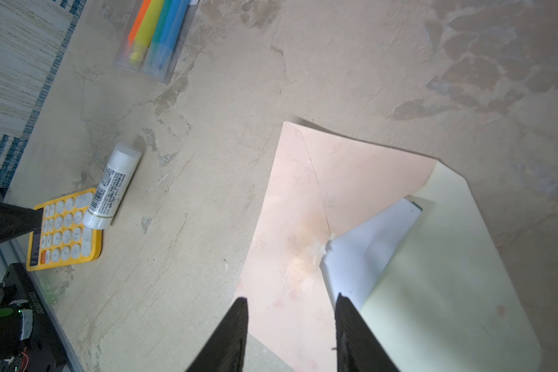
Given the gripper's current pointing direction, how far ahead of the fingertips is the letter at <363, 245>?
0.054m
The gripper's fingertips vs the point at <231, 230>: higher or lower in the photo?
lower
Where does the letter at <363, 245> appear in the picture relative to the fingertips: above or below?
above
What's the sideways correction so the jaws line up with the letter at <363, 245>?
right by 0.051m
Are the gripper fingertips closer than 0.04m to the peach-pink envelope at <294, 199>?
no
